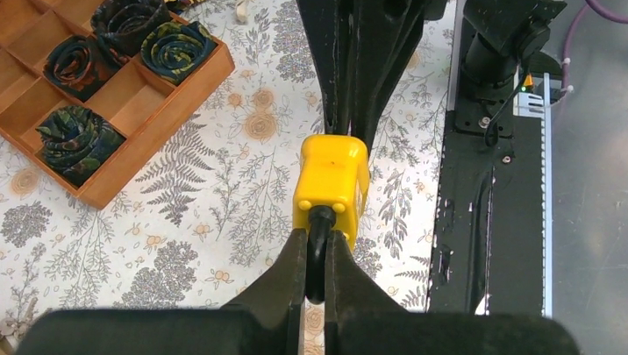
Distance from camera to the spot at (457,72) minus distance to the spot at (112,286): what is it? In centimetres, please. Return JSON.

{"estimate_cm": 7.1}

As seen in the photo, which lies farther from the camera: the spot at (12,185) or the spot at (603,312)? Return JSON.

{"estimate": "spot at (12,185)"}

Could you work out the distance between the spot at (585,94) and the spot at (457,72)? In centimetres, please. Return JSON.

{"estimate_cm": 16.5}

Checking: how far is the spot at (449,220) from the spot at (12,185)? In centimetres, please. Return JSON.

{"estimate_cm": 55.4}

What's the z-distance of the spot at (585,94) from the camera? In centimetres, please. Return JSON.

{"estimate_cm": 47.8}

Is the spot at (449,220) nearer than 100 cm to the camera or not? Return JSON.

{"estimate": true}

